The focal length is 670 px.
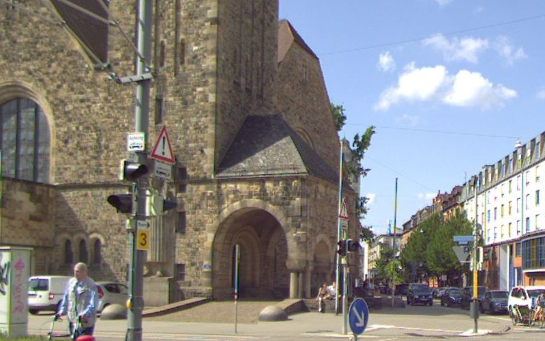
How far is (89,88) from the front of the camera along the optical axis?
41565 millimetres

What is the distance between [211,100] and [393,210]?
41.0ft

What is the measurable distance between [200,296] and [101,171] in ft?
31.6

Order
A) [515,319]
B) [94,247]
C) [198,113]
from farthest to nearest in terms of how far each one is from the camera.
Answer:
[94,247] > [198,113] > [515,319]

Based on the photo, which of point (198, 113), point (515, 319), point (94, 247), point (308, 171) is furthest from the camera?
point (94, 247)

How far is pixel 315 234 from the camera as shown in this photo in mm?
35369

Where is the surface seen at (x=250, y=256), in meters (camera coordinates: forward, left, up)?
(40.86, 1.24, -4.96)

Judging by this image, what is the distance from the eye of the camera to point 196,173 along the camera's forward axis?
37392 millimetres

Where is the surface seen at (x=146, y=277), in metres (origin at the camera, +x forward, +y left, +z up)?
(37.38, 6.55, -5.57)

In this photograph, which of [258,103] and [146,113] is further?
[258,103]

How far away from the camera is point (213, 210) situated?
3670 centimetres

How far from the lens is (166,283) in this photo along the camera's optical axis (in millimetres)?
36807

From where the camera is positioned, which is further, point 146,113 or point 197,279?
point 146,113

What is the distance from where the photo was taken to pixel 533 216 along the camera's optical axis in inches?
2973

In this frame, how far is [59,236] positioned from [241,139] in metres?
12.0

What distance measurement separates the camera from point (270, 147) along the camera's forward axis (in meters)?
37.0

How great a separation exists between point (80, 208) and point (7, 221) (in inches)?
147

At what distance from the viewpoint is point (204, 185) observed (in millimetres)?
37009

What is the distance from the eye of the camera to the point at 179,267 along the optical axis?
37.9 metres

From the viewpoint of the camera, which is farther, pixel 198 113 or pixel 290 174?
pixel 198 113

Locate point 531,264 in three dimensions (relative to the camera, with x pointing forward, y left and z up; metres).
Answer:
(72.38, -29.30, -10.05)

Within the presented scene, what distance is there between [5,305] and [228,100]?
23747 mm

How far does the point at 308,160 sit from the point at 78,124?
45.3ft
